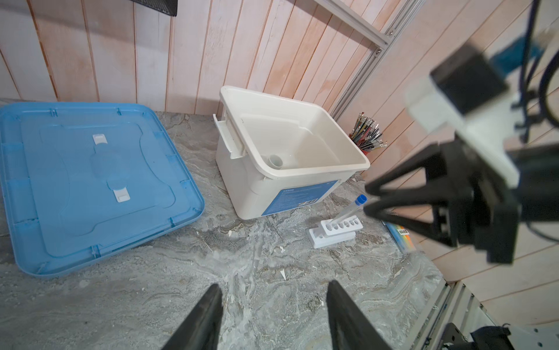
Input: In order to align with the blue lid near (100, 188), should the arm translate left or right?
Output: Looks like left.
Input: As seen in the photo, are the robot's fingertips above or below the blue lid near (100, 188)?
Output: The robot's fingertips appear below the blue lid near (100, 188) in the photo.
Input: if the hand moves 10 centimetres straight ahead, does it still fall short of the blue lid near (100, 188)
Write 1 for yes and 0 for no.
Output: 1
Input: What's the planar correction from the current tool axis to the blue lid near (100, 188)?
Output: Go 29.6 centimetres left and 7.5 centimetres down.
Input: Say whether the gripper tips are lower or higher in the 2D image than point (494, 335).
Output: In the 2D image, the gripper tips appear higher than point (494, 335).
